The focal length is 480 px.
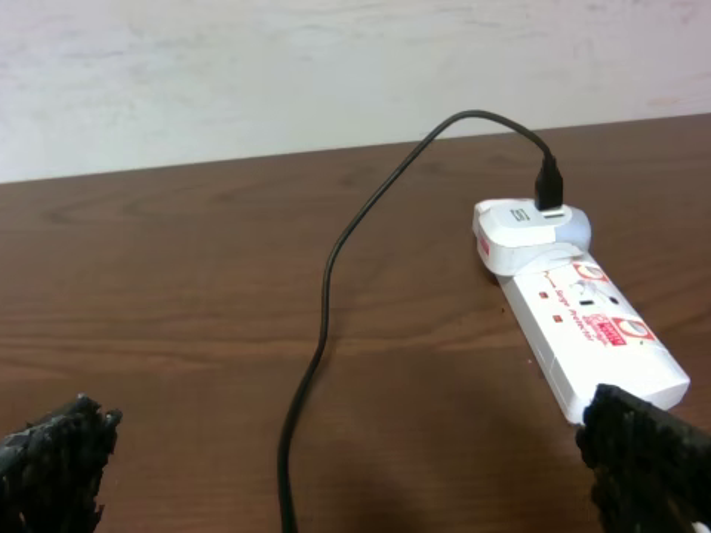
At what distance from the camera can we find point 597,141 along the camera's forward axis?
21.98 inches

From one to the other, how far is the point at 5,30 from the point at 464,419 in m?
0.603

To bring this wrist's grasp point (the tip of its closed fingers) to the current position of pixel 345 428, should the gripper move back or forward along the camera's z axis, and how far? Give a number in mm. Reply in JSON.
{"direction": "forward", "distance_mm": 177}

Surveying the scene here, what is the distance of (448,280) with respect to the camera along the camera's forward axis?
37.3cm

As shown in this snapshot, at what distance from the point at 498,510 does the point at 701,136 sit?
1.681ft

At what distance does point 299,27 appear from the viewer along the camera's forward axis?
51.6 centimetres

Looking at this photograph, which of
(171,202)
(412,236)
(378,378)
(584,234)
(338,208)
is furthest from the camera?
(171,202)

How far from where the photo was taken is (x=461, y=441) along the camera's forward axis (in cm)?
26.0

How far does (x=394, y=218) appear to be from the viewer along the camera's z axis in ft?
1.488

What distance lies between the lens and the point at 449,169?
52.9 centimetres

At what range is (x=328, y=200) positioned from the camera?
0.494 metres

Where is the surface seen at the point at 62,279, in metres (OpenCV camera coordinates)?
(-0.261, 0.011, 0.414)

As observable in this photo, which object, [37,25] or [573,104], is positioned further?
[573,104]

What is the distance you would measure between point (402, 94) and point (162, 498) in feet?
1.575

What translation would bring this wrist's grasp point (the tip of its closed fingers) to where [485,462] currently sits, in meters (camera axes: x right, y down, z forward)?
(0.071, 0.066, 0.155)

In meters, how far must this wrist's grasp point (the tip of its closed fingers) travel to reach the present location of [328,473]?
0.172

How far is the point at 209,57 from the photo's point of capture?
20.75 inches

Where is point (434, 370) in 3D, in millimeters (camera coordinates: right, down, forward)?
(49, 65, 302)

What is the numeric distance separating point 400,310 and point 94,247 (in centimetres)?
30.8

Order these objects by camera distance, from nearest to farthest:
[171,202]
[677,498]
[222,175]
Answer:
[677,498], [171,202], [222,175]

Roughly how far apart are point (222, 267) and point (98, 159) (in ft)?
1.004

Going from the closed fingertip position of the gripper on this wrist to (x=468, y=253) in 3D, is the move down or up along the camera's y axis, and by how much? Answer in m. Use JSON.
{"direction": "up", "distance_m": 0.045}

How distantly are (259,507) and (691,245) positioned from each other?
37.2 centimetres

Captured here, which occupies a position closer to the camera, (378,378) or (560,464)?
(560,464)

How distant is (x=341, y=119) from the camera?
57.8 centimetres

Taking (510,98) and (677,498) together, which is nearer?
(677,498)

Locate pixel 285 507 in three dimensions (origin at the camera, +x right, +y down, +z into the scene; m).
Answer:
(-0.035, 0.118, 0.234)
